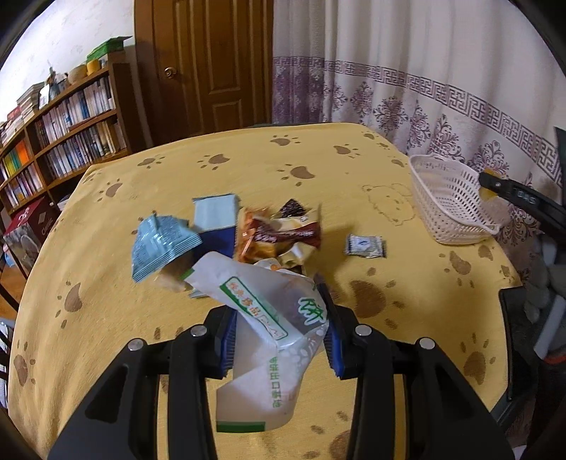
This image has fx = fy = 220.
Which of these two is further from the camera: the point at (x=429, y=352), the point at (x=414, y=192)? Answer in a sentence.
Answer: In terms of distance to the camera, between the point at (x=429, y=352) and the point at (x=414, y=192) the larger belongs to the point at (x=414, y=192).
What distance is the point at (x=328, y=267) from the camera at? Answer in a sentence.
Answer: In this image, the depth of the point at (x=328, y=267) is roughly 0.233 m.
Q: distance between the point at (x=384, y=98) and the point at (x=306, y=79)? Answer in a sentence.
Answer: The distance of the point at (x=384, y=98) from the point at (x=306, y=79) is about 0.490 m.
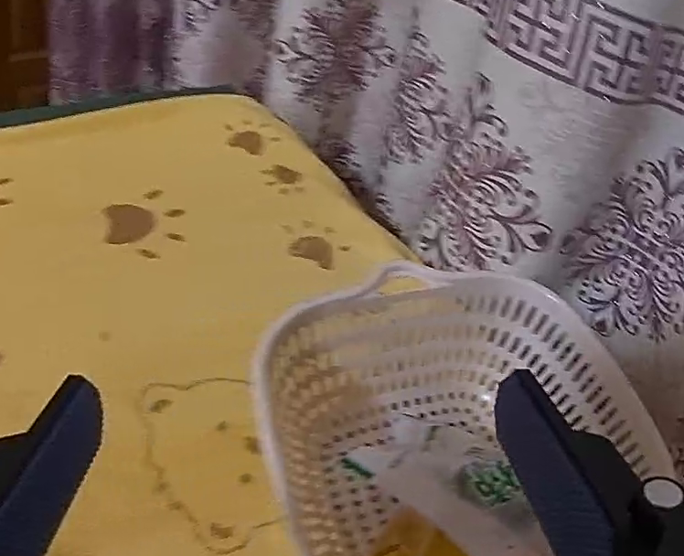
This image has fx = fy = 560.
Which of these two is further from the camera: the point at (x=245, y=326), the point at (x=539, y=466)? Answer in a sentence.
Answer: In terms of distance to the camera, between the point at (x=245, y=326) and the point at (x=539, y=466) the larger belongs to the point at (x=245, y=326).
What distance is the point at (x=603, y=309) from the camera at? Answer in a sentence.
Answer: In this image, the depth of the point at (x=603, y=309) is roughly 0.378 m.
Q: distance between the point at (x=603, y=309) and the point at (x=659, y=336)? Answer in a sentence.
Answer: The distance of the point at (x=603, y=309) from the point at (x=659, y=336) is about 0.049 m.
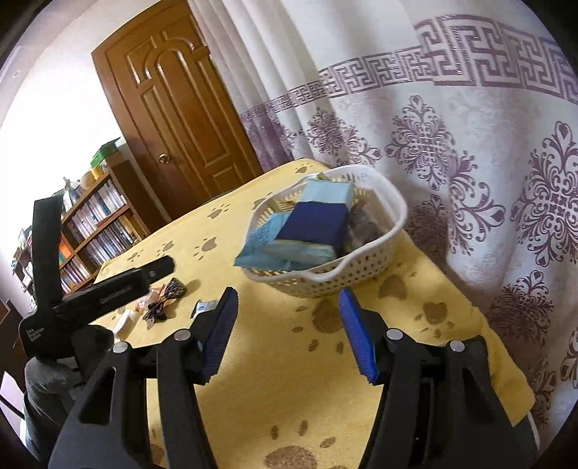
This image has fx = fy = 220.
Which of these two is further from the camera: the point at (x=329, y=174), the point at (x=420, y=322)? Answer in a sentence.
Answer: In terms of distance to the camera, between the point at (x=329, y=174) and the point at (x=420, y=322) the larger belongs to the point at (x=329, y=174).
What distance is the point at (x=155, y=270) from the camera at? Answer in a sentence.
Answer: In this image, the depth of the point at (x=155, y=270) is roughly 0.170 m.
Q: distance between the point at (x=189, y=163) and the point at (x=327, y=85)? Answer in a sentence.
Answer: The distance of the point at (x=189, y=163) from the point at (x=327, y=85) is about 1.267 m.
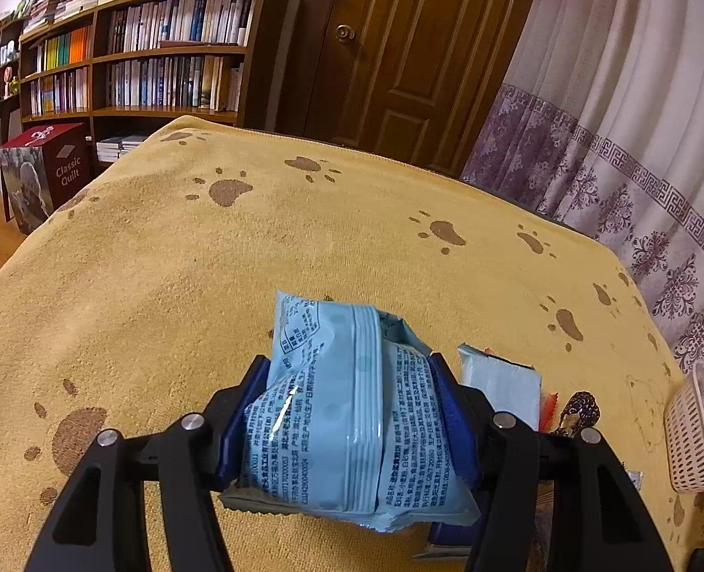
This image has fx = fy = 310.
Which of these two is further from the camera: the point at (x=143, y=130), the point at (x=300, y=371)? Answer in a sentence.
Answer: In terms of distance to the camera, between the point at (x=143, y=130) and the point at (x=300, y=371) the larger belongs to the point at (x=143, y=130).
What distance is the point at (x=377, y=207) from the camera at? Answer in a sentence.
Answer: In this image, the depth of the point at (x=377, y=207) is roughly 0.314 m.
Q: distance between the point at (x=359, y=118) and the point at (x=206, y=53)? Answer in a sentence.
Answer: The distance of the point at (x=359, y=118) from the point at (x=206, y=53) is about 0.660 m.
